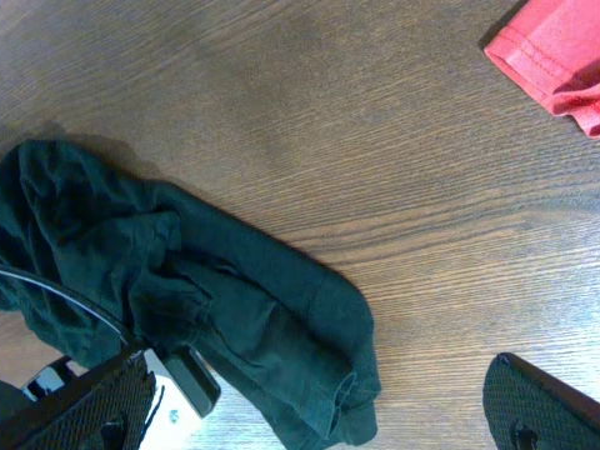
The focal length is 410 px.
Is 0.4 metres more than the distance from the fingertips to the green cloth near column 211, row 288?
Yes.
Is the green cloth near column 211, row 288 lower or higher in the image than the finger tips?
Higher.
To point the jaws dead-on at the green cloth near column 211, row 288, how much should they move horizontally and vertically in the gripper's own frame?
0.081 metres left, then 0.100 metres down.
